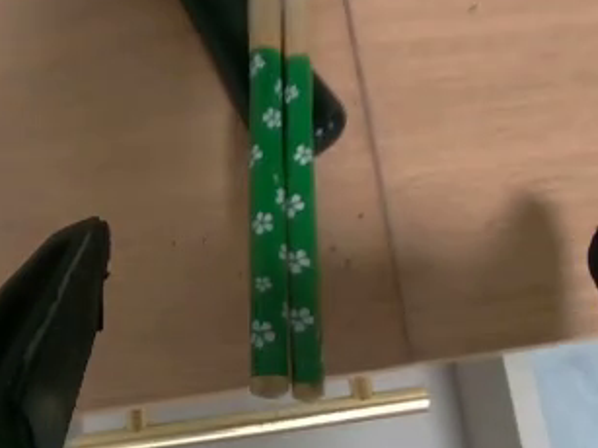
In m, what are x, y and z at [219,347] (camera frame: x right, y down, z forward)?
(-0.020, 0.031, 0.159)

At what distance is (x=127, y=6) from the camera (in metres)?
0.189

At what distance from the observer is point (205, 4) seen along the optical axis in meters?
0.168

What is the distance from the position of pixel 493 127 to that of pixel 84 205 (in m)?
0.112

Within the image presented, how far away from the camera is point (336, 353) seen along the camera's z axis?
0.154m

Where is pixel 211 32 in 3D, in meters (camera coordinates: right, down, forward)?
(-0.023, -0.050, 0.168)

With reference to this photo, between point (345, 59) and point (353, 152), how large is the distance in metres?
0.029

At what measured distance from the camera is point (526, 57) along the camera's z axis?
0.183 metres

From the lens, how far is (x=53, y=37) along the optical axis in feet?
0.609

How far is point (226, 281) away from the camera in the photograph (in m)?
0.163

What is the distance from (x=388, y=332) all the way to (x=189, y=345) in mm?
50

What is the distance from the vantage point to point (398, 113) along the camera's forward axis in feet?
0.582

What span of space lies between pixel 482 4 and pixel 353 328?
0.342ft

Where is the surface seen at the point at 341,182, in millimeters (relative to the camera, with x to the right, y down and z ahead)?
(11, -11, 170)

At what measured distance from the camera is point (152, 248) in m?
0.165

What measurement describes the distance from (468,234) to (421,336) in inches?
1.17

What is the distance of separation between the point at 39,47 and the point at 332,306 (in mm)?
112

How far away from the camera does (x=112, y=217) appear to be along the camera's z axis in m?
0.167
